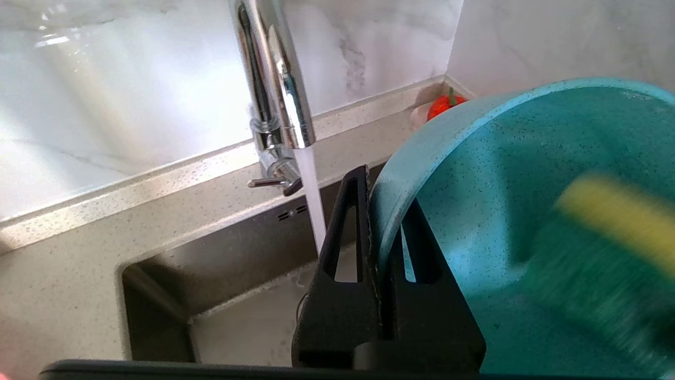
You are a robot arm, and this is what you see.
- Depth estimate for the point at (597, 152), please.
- Somewhere near 0.145 m.
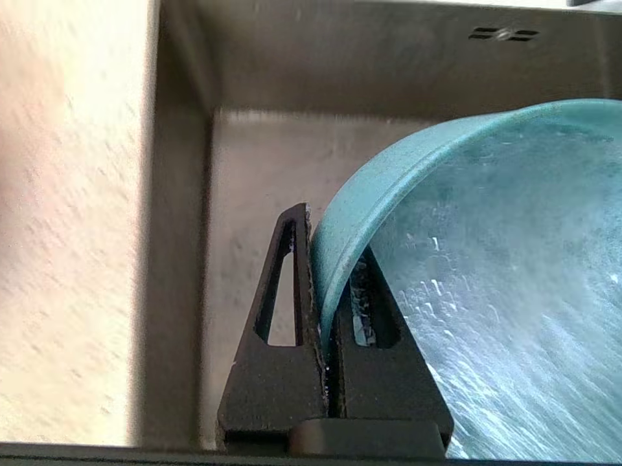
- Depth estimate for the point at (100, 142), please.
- Somewhere near 0.228 m.
